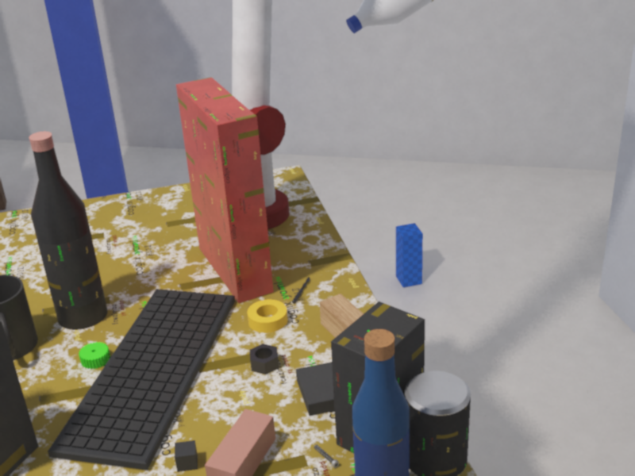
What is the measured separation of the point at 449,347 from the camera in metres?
2.567

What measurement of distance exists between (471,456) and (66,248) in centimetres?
134.2

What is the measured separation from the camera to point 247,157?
47.70 inches

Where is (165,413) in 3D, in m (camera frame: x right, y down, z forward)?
(-0.195, 0.225, 1.093)

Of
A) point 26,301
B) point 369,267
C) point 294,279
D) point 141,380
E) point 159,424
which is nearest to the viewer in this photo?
point 159,424

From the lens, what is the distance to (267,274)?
4.331 feet

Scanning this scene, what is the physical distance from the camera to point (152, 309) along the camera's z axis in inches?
50.77

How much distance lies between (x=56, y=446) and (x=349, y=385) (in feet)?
1.234

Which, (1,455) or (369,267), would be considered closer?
(1,455)

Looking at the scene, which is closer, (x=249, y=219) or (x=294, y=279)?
(x=249, y=219)

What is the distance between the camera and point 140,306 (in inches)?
52.30

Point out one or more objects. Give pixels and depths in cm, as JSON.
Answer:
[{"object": "bolt", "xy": [329, 458], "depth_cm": 102.0}]

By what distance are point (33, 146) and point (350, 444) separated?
581mm

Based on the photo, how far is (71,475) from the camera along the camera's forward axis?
1.027 metres

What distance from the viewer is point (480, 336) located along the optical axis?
2.606 m

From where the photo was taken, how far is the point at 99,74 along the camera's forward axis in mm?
2647

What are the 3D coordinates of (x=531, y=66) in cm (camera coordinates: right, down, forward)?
(84.5, -67.8, 336.5)

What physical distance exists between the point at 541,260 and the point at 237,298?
1.869 m
